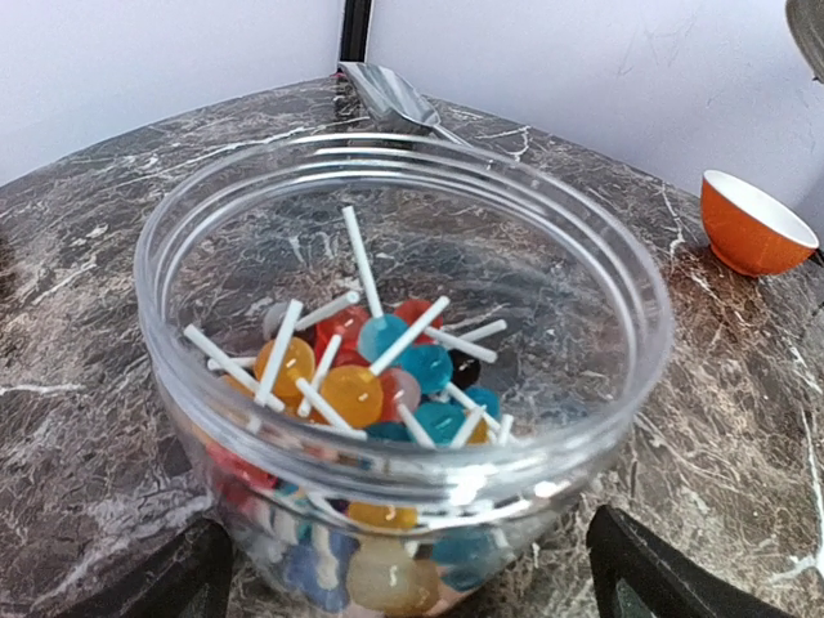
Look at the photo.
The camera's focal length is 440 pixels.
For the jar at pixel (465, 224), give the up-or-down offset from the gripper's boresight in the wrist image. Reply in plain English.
In the gripper's frame, the jar at pixel (465, 224) sits relative to its pointing line, up or down, at 0.03 m up.
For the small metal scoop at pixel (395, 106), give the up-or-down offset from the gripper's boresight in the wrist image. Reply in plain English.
In the gripper's frame, the small metal scoop at pixel (395, 106) sits relative to its pointing line, up or down, at 0.10 m up.
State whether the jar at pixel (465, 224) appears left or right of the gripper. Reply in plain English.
With respect to the fingers, the jar at pixel (465, 224) is located on the right.
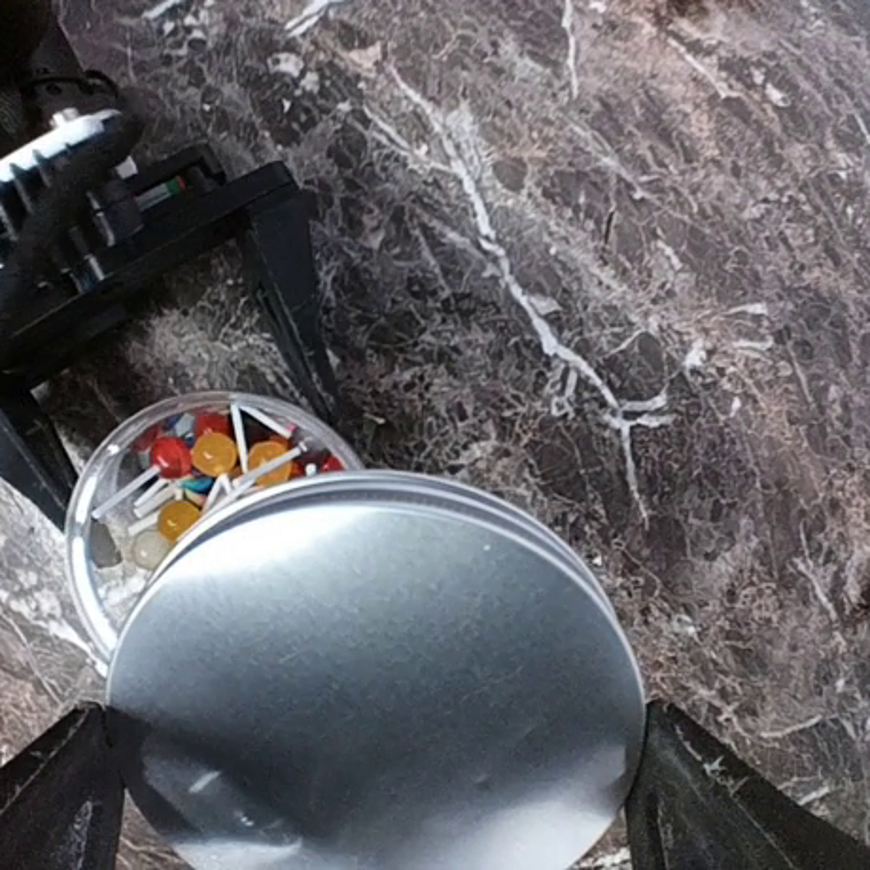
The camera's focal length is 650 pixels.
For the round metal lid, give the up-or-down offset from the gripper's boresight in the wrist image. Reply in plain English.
In the gripper's frame, the round metal lid sits relative to its pointing line, up or down, at 0.02 m up.
